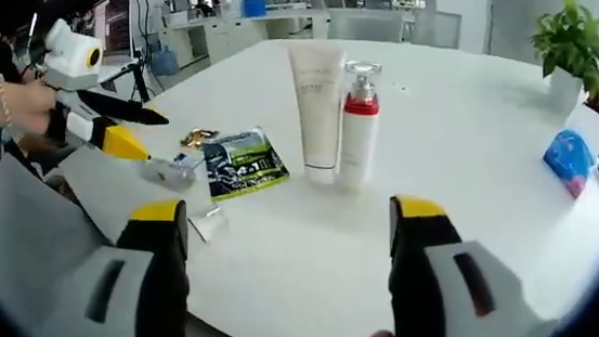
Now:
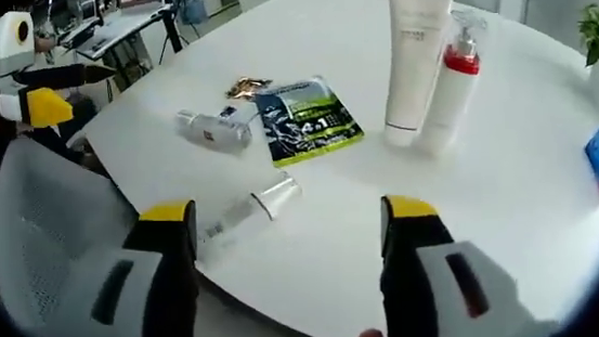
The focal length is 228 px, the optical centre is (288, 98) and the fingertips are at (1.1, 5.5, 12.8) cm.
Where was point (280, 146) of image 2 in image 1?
[218, 186]
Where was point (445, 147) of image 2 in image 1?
[363, 182]
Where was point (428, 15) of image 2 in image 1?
[323, 71]
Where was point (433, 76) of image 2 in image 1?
[338, 121]
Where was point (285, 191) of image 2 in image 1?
[216, 219]
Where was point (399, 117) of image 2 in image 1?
[314, 158]
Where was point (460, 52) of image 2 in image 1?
[359, 97]
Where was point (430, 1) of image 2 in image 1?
[324, 59]
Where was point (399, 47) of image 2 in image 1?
[302, 99]
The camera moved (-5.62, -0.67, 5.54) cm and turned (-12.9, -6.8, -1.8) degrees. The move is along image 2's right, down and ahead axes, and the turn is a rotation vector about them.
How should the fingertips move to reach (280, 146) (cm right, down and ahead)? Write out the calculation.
Same point in image 1: (218, 186)
Lens distortion: too large to triangulate
Estimated depth ~ 28.0 cm
Right of the camera = (x - centre x) * depth / focal length = (280 - 288) * 28.0 / 228 = -1.0 cm
Down from the camera = (y - centre y) * depth / focal length = (146 - 98) * 28.0 / 228 = 5.9 cm
From the fingertips = (right, down, depth) - fingertips = (-1.0, 5.9, 28.0) - (1.1, 5.5, 12.8) = (-2.1, 0.4, 15.2) cm
Would closing now pinch that exact spot? no
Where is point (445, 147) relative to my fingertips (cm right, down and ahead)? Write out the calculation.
Same point in image 1: (363, 182)
Lens distortion: too large to triangulate
Estimated depth ~ 22.5 cm
Right of the camera ~ 19.2 cm
Down from the camera ~ 6.0 cm
From the fingertips = (right, down, depth) - fingertips = (19.2, 6.0, 22.5) - (1.1, 5.5, 12.8) = (18.1, 0.5, 9.7) cm
Would closing now pinch that exact spot? no
